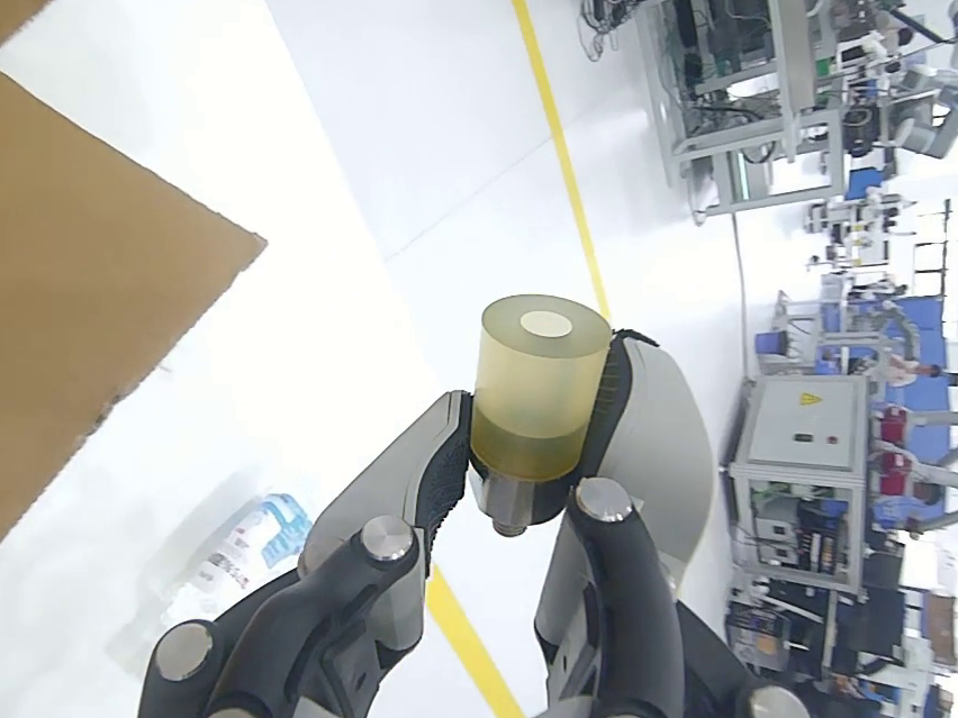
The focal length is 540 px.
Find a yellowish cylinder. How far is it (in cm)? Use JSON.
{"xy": [541, 394], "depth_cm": 10.0}
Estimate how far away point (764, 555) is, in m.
4.815
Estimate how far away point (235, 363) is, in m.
0.432
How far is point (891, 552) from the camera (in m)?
4.128
